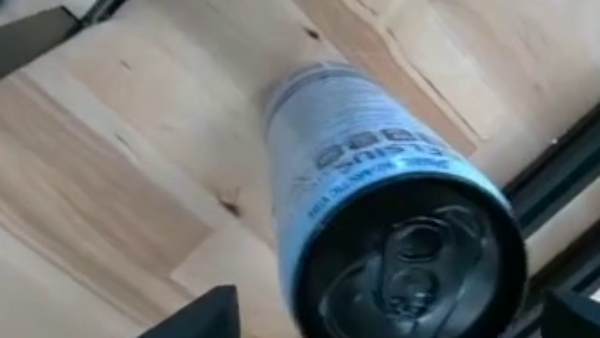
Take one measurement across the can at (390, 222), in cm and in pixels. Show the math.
Real span ≈ 5.3 cm
Edges: (276, 234), (511, 210)
Span in the image = √((511 − 276)² + (234 − 210)²) = 236 px
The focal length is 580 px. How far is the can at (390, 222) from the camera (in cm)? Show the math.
Distance from the camera = focal length × real span / span in the image = 580 × 5.3 / 236 = 13.0 cm
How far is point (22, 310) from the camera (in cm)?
28.0
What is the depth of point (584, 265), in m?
0.306
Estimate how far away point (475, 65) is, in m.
0.273
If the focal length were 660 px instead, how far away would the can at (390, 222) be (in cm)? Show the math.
Distance from the camera = focal length × real span / span in the image = 660 × 5.3 / 236 = 14.8 cm
